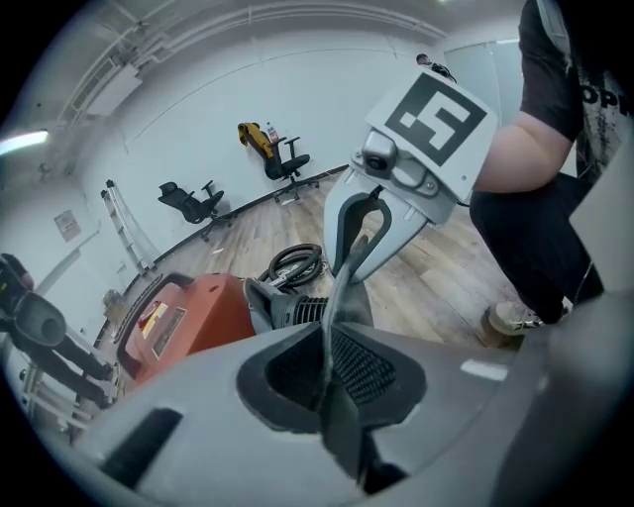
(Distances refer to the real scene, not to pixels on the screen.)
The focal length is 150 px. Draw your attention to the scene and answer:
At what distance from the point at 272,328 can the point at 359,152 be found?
0.645 feet

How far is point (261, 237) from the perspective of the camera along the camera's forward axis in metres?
1.432

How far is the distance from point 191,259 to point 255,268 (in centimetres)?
147.2

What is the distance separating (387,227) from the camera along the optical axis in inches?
5.42

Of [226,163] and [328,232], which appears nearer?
[328,232]

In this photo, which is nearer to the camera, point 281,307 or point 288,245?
point 281,307

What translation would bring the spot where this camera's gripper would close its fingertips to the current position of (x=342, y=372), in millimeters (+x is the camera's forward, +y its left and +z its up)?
(-25, -7, -29)

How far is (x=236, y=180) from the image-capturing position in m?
2.284

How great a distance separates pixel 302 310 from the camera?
0.150 metres

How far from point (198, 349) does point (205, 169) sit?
3.091 m

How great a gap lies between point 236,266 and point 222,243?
812 mm

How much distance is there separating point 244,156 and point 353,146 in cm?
195.0

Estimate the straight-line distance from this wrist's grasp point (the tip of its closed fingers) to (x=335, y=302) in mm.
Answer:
21

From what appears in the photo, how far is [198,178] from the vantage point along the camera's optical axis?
6.738 ft

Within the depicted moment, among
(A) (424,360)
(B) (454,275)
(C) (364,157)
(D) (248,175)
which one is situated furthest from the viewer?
(D) (248,175)

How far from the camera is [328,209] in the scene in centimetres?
16.2

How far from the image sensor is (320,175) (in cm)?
255.2

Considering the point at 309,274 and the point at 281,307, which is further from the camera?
the point at 309,274

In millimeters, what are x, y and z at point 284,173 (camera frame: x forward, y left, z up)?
(2027, 530, 1145)

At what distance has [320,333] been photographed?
10.6cm

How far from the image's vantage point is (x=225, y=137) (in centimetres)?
185.1

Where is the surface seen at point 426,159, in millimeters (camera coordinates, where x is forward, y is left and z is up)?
(84, -75, 66)

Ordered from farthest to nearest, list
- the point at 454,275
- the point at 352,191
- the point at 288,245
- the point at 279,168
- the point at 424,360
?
the point at 279,168 → the point at 288,245 → the point at 454,275 → the point at 352,191 → the point at 424,360

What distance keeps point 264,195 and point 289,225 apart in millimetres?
1542

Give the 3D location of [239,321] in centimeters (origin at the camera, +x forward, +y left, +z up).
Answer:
(13.8, 8.6, -7.3)

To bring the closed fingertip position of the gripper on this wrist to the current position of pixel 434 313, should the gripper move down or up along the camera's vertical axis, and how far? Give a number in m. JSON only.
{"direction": "down", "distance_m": 0.173}

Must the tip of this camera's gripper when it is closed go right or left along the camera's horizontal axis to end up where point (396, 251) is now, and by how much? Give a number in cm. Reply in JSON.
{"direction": "right", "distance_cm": 6.5}
